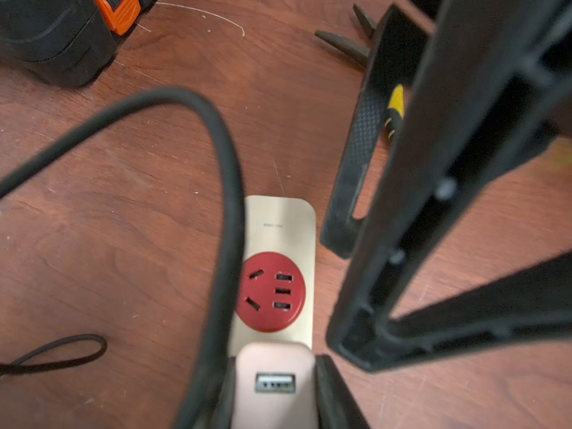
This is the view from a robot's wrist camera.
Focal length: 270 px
### Tell me the distance between the spot at pixel column 113, row 290 and the spot at pixel column 249, row 106. (in m)
about 0.132 m

### Depth estimate for the spot at pixel column 14, row 366, please. (in m)
about 0.135 m

### Report the point-to-point distance between the spot at pixel column 46, row 64 and the spot at pixel column 276, row 277. (in m)
about 0.190 m

